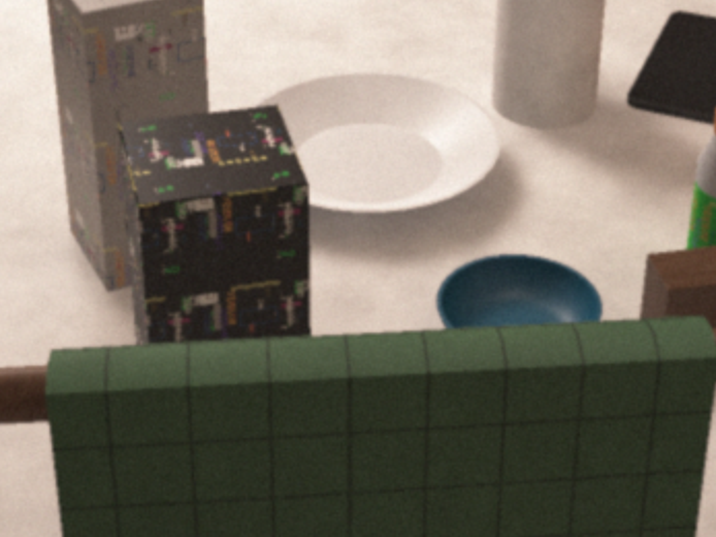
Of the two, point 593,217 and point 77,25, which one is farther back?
point 593,217
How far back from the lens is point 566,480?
560 millimeters
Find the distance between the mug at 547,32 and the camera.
1141 millimeters
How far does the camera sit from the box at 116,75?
952 millimeters
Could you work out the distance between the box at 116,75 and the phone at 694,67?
485 millimeters
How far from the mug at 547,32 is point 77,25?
349 millimeters
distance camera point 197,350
538 millimeters
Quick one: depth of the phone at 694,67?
1244 millimeters
